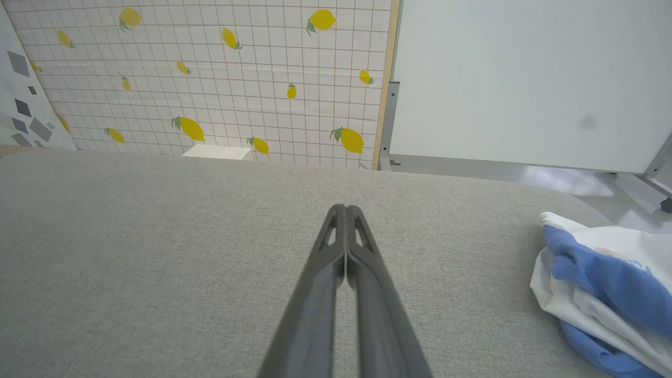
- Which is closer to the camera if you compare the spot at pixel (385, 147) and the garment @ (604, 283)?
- Closer: the garment @ (604, 283)
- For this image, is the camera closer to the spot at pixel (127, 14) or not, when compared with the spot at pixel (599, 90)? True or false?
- true
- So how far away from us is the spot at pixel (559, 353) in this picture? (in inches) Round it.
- About 8 inches from the camera.
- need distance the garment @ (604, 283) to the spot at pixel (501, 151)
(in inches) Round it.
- 40 inches
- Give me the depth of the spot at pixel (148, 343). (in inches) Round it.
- 7 inches or so.
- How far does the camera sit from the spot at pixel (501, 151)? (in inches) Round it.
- The spot at pixel (501, 151) sits about 41 inches away.
